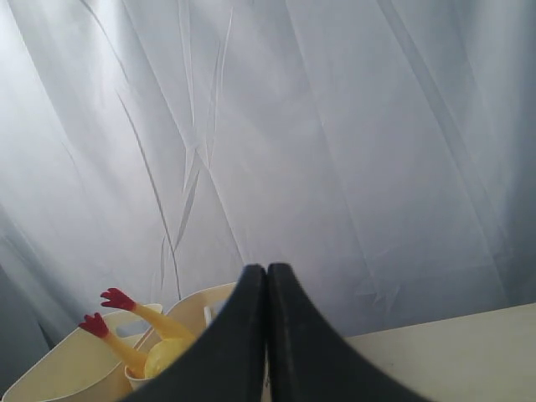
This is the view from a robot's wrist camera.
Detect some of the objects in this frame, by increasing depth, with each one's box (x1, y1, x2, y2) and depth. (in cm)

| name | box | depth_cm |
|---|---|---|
| yellow rubber chicken | [79, 288, 195, 379] | 55.2 |
| beige plastic bin | [2, 311, 149, 402] | 71.2 |
| beige plastic bin | [124, 283, 235, 389] | 72.2 |

